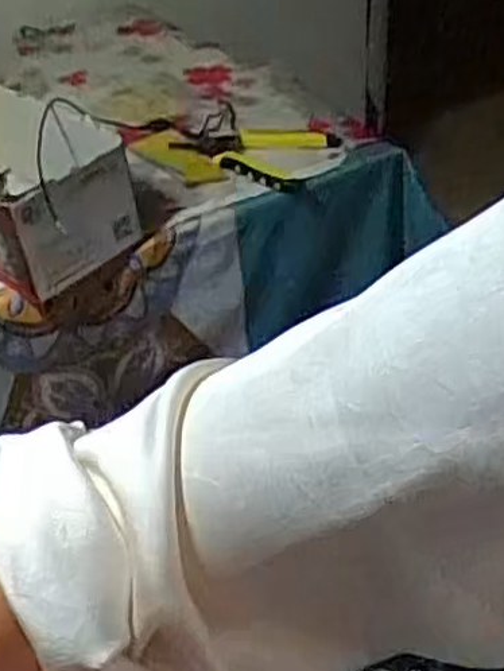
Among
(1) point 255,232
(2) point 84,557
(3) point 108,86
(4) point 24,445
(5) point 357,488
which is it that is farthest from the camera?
(3) point 108,86

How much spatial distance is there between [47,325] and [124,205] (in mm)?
127

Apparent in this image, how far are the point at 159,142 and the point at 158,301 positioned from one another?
0.623ft

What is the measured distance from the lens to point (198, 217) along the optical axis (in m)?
0.836

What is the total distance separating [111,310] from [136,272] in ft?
0.146

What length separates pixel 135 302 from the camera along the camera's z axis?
0.819 m

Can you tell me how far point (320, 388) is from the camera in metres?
0.266

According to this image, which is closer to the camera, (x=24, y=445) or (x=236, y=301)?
(x=24, y=445)

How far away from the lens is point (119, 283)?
79.1cm

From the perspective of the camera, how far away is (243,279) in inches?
34.62

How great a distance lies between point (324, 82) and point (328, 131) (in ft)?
0.528

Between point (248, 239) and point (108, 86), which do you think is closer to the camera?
point (248, 239)

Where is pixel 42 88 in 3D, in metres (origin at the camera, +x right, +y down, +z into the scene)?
(-0.255, -0.297, 1.082)

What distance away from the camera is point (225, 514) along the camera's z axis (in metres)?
0.278

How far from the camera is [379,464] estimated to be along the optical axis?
0.253 m

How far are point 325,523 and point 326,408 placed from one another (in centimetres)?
3.6

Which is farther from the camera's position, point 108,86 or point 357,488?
point 108,86

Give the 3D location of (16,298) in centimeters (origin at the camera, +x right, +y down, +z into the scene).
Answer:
(-19.9, -3.1, 73.7)

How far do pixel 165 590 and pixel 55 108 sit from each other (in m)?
0.587

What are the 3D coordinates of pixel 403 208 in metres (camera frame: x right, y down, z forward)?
(0.154, -0.128, 0.921)

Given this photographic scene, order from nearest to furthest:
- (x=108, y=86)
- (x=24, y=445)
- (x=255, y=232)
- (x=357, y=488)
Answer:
(x=357, y=488) → (x=24, y=445) → (x=255, y=232) → (x=108, y=86)

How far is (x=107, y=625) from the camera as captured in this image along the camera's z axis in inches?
11.07

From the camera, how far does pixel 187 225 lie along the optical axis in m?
0.826
